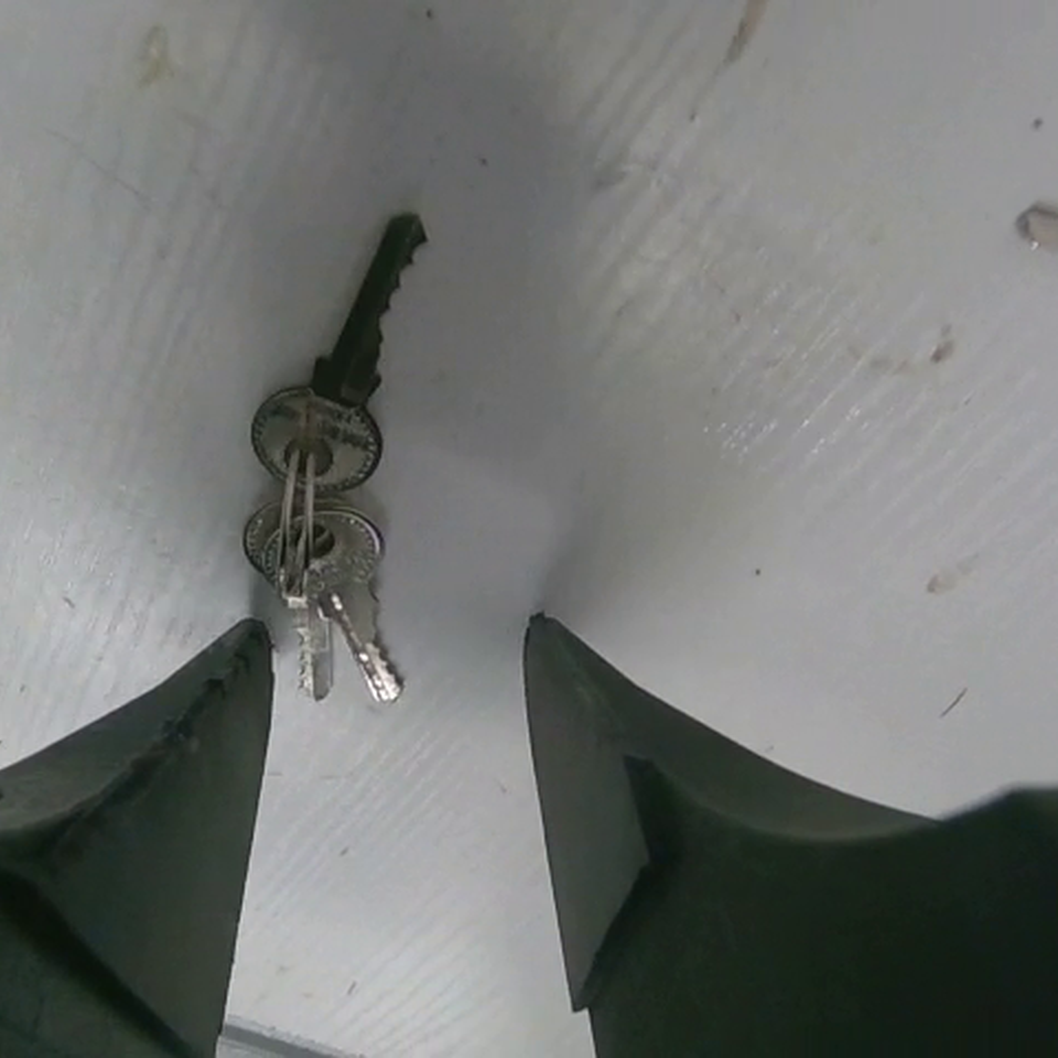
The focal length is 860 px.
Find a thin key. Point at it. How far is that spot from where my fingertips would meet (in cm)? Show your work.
Where the fingertips would meet: at (398, 637), depth ≈ 14.9 cm
Thin key: at (347, 375), depth ≈ 12.4 cm
Ahead = object depth − fingertip depth = 12.4 − 14.9 = -2.5 cm
Right of the fingertips ≈ -0.7 cm
Down from the fingertips ≈ -4.1 cm
Distance = √(ahead² + right² + down²) = √((-2.5)² + (-0.7)² + (-4.1)²) = 4.9 cm
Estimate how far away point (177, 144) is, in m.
0.11
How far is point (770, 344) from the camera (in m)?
0.12
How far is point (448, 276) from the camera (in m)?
0.12
